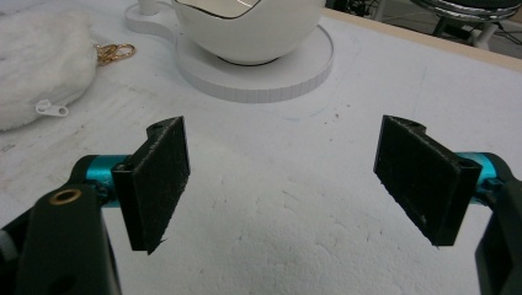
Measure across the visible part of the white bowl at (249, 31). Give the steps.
True span ≈ 10.8 cm
Edge pixels: (185, 32), (310, 32)
Span in the image = 310 − 185 = 125 px
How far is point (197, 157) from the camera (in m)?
0.197
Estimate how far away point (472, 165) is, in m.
0.070
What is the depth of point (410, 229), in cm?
16.6
